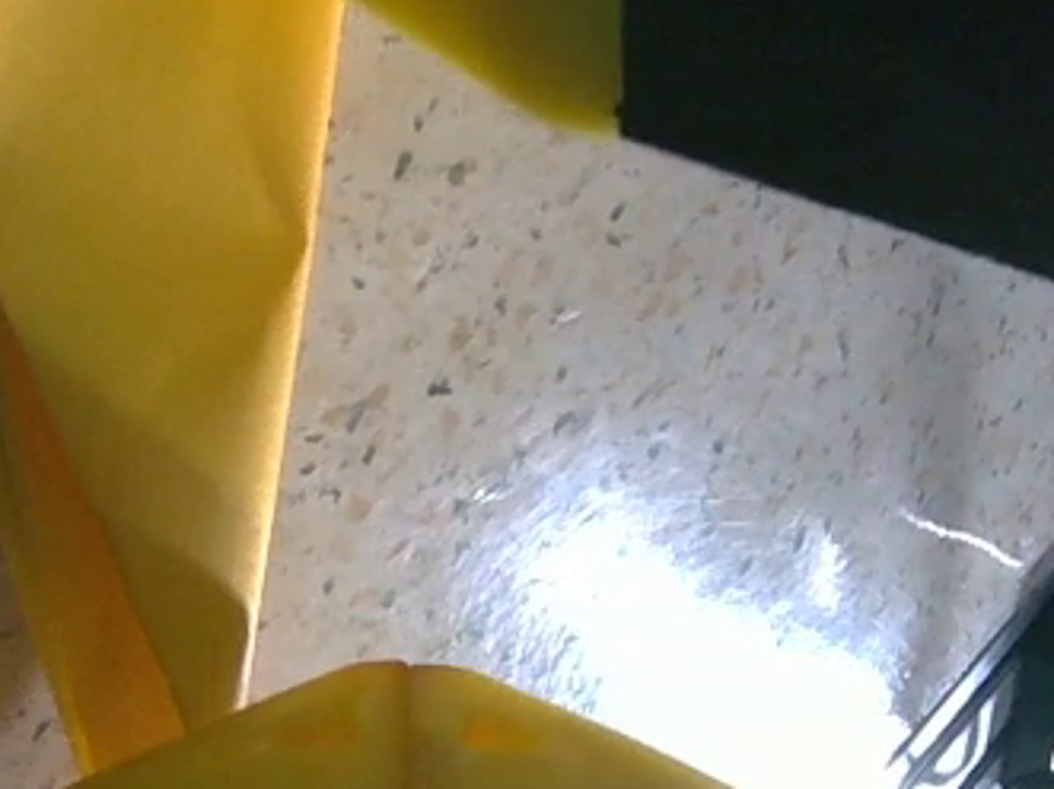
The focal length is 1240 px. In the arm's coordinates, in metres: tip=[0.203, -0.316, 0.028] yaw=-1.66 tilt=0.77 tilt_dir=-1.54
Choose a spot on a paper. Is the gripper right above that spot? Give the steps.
Paper: at (87, 62)
Where the gripper would land: (257, 624)
Offset right in the picture ≈ -0.012 m
Offset up in the picture ≈ 0.051 m
Picture right, in the arm's axes = (cos(yaw), sin(yaw)) = (cos(-1.66), sin(-1.66)) = (-0.089, -0.996)
Picture up, in the arm's axes = (-sin(yaw), cos(yaw)) = (0.996, -0.089)
Move = offset right × picture right + offset up × picture up = -0.012 × (-0.089, -0.996) + 0.051 × (0.996, -0.089) = (0.052, 0.007) m
Target = tip + move = (0.203, -0.316) + (0.052, 0.007) = (0.255, -0.309) m
Distance to move = √(0.052² + 0.007²) = 0.052 m
Lined up (within 0.02 m)? 0.052 ≥ 0.02, so no
